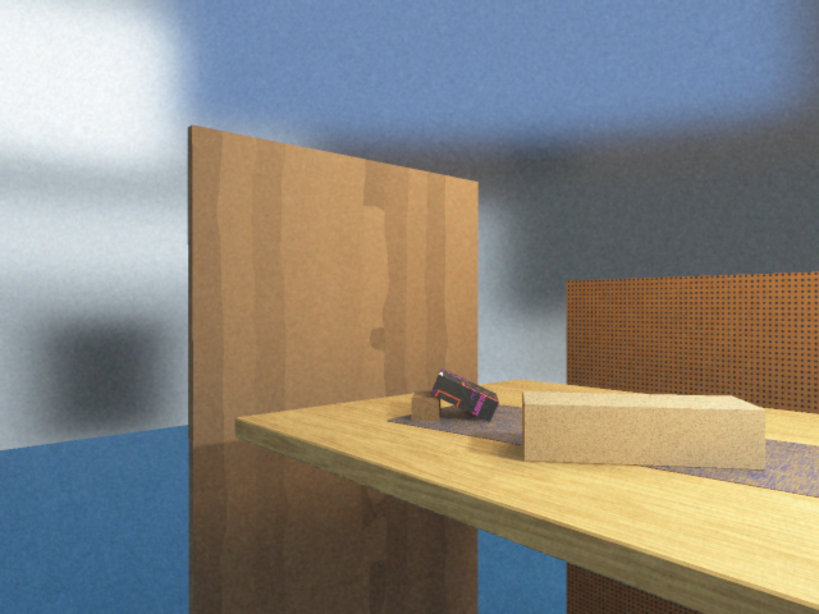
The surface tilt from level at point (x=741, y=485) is 2°.
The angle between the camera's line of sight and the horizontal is 0°.
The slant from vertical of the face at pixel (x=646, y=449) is 0°.
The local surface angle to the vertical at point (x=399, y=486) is 0°.
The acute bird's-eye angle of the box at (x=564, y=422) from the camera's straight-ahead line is 81°.
